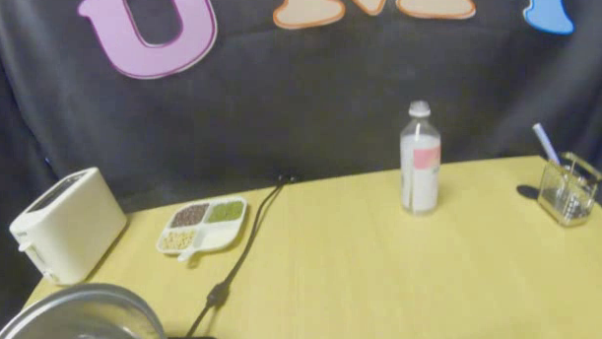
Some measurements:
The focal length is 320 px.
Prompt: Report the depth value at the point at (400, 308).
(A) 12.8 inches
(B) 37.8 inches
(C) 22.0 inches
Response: A

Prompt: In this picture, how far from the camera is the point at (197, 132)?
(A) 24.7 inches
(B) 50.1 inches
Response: A

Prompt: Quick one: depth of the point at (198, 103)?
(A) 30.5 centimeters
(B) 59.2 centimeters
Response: B

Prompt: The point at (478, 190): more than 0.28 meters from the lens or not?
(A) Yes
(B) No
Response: A

